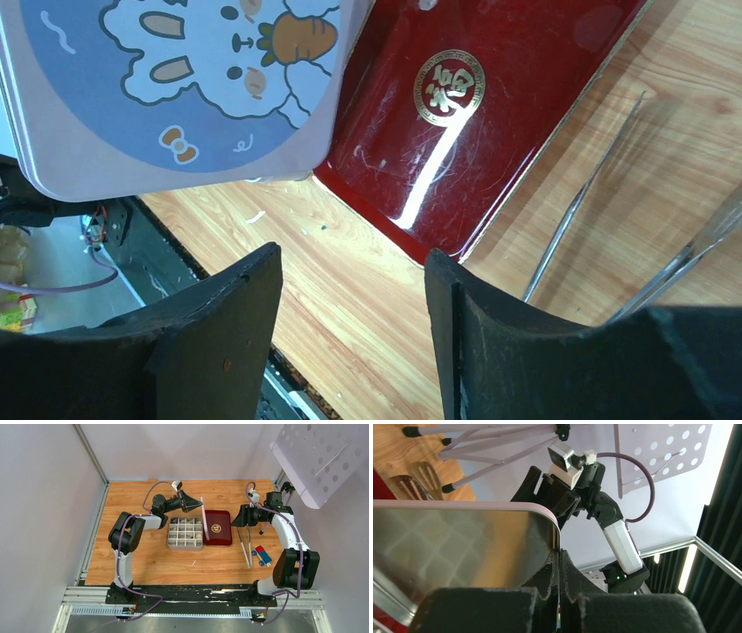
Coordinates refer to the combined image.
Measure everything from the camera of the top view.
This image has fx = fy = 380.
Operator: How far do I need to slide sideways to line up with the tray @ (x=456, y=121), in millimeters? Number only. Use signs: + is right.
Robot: +71
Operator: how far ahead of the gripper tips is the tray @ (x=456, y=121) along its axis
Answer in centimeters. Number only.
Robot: 14.5
